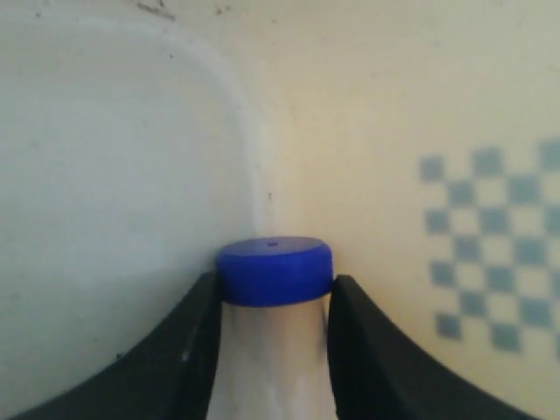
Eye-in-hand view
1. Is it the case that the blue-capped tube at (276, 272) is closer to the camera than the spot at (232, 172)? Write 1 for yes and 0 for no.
1
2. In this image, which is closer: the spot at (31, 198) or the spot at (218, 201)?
spot at (31, 198)
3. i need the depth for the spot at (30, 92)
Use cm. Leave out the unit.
10.8
